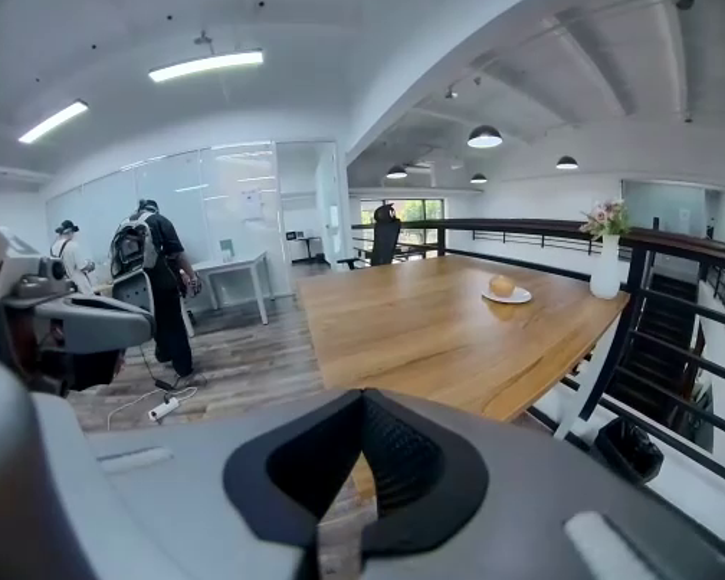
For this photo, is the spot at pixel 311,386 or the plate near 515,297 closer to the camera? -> The plate near 515,297
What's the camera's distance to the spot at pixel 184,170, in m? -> 2.388 meters
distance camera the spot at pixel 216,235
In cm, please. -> 278.0 centimeters
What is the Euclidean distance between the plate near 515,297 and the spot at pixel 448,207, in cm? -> 764.0 centimeters
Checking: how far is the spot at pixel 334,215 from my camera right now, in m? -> 3.605 meters
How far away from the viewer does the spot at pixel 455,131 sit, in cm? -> 454.8 centimeters
